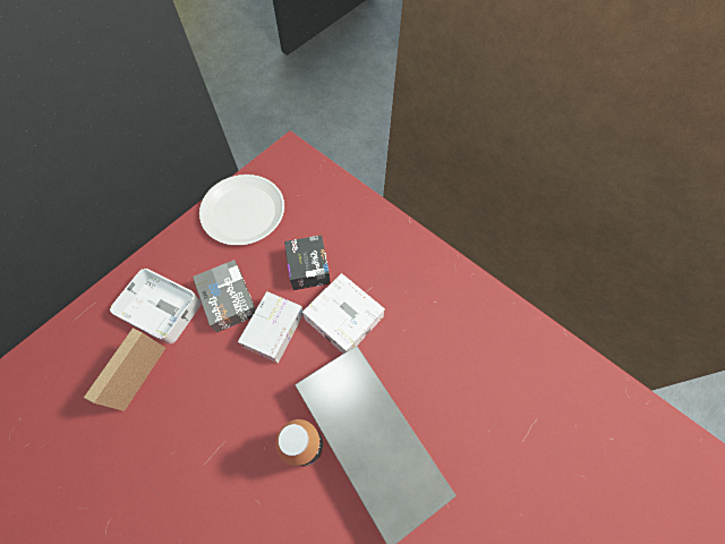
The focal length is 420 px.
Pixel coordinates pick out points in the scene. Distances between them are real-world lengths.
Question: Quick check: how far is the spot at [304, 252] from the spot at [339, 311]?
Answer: 105 mm

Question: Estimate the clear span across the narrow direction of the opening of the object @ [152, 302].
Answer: 73 mm

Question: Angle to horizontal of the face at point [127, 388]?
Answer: 90 degrees

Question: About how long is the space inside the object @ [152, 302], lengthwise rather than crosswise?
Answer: 93 mm

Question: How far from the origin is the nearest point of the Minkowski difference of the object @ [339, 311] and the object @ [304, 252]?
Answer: 12 mm

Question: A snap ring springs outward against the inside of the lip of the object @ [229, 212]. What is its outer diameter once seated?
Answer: 129 mm

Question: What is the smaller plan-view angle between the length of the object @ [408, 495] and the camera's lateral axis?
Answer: 57 degrees

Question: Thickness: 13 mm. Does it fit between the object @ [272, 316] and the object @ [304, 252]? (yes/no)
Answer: Yes

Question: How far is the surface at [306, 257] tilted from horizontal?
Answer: 0 degrees

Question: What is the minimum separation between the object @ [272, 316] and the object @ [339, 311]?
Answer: 6 mm

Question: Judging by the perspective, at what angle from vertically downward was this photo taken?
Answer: 25 degrees

